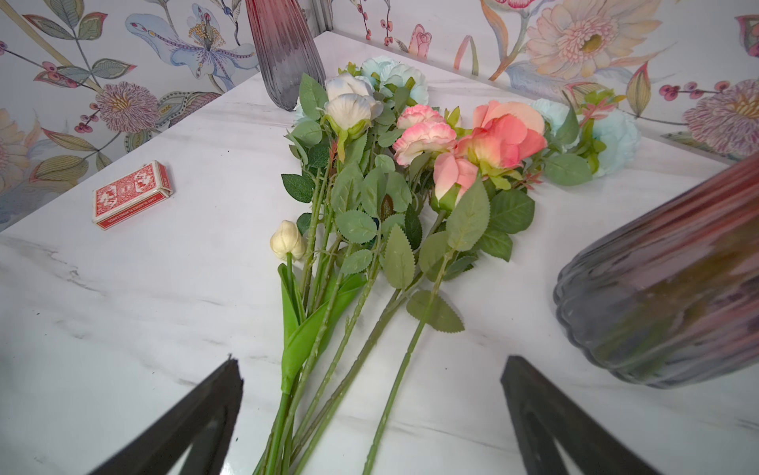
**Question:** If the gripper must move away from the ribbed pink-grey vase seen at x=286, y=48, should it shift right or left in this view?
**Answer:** right

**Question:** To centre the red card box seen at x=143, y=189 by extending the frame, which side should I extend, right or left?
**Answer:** left

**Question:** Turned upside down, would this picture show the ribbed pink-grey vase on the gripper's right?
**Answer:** yes

